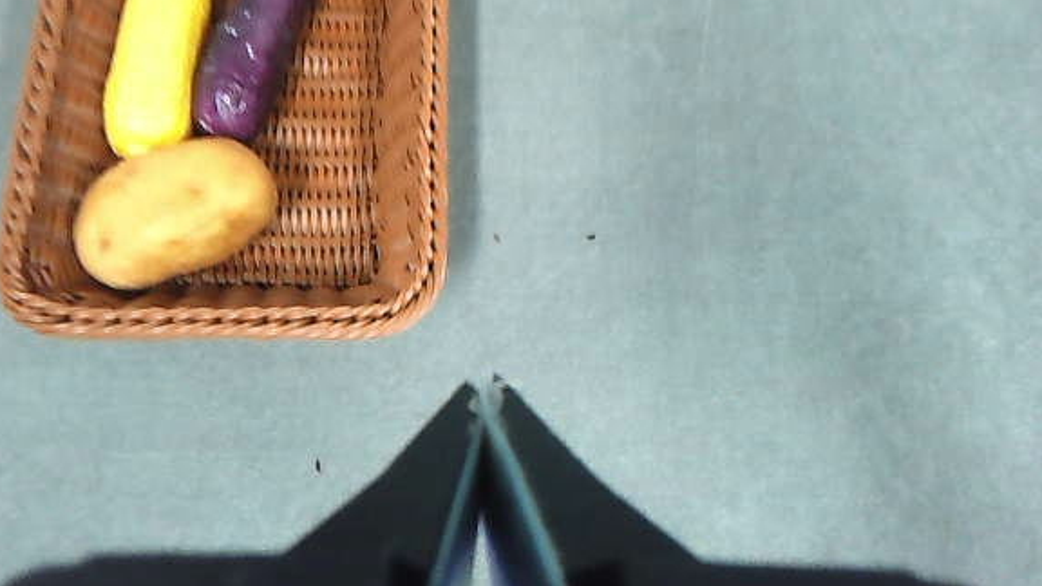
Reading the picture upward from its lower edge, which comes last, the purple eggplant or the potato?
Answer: The purple eggplant
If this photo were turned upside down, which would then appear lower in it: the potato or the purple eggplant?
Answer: The purple eggplant
